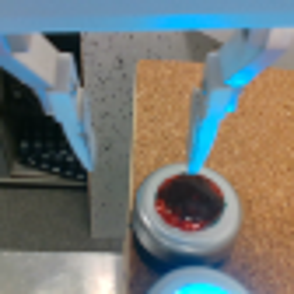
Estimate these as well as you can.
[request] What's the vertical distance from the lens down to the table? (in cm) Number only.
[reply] 22.1
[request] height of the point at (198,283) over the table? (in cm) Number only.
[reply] 4.2
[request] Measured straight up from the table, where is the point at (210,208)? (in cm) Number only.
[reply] 4.0
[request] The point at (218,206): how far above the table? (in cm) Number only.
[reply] 4.0
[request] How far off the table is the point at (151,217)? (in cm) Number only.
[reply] 3.6
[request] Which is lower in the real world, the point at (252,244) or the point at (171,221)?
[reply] point at (252,244)
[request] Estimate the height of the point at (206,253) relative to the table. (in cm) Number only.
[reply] 3.1
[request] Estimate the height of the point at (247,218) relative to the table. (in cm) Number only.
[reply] 0.0
